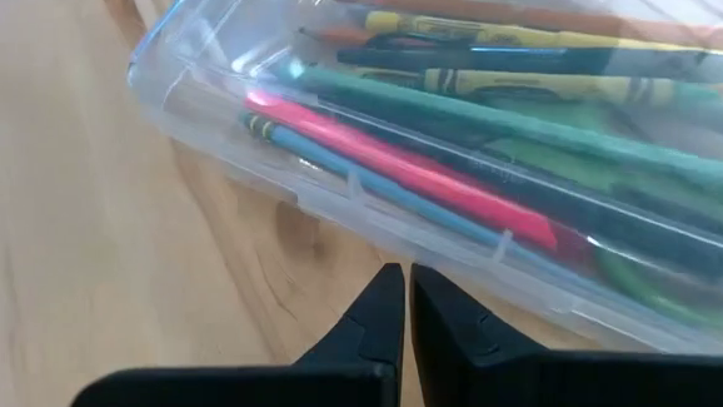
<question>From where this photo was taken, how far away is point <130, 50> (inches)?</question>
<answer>8.1 inches</answer>
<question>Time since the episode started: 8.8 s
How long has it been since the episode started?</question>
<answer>8.8 seconds</answer>
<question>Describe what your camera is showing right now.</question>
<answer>A clear plastic box filled with crayons and other colourful drawing tools sits on a light wooden surface, with my black gripper fingers in front of it.</answer>
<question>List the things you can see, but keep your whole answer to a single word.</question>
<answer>Crayons</answer>
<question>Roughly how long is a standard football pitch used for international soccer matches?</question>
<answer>About 105 metres</answer>
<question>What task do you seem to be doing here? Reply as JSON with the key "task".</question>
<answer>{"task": "possibly reaching for or moving a clear plastic box of drawing supplies"}</answer>
